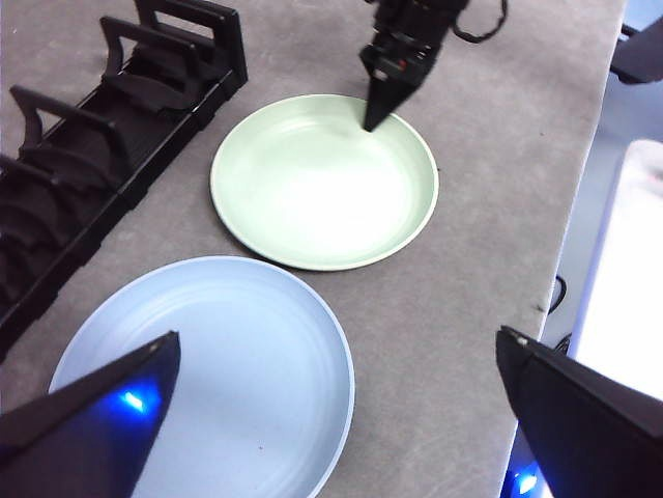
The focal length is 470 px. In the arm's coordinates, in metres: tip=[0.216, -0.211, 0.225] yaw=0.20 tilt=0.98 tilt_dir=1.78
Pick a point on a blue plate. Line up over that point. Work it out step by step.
Blue plate: pixel (208, 384)
Going straight down, the gripper lands at: (346, 481)
Offset right in the image ≈ -0.098 m
Offset up in the image ≈ 0.063 m
Image right, in the arm's axes = (cos(yaw), sin(yaw)) = (cos(0.20), sin(0.20)) = (0.980, 0.199)
Image up, in the arm's axes = (-sin(yaw), cos(yaw)) = (-0.199, 0.980)
Move = offset right × image right + offset up × image up = -0.098 × (0.980, 0.199) + 0.063 × (-0.199, 0.980) = (-0.109, 0.042) m
Target = tip + move = (0.216, -0.211) + (-0.109, 0.042) = (0.107, -0.169) m
Length of the move = √((-0.109)² + 0.042²) = 0.117 m
Lined up before the move (within 0.02 m)? 0.117 ≥ 0.02, so no
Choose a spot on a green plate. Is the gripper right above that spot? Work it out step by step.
Green plate: pixel (320, 187)
Going straight down, the gripper lands at: (346, 481)
Offset right in the image ≈ -0.019 m
Offset up in the image ≈ 0.247 m
Image right, in the arm's axes = (cos(yaw), sin(yaw)) = (cos(0.20), sin(0.20)) = (0.980, 0.199)
Image up, in the arm's axes = (-sin(yaw), cos(yaw)) = (-0.199, 0.980)
Move = offset right × image right + offset up × image up = -0.019 × (0.980, 0.199) + 0.247 × (-0.199, 0.980) = (-0.068, 0.238) m
Target = tip + move = (0.216, -0.211) + (-0.068, 0.238) = (0.148, 0.027) m
Length of the move = √((-0.068)² + 0.238²) = 0.248 m
Lined up (within 0.02 m)? 0.248 ≥ 0.02, so no
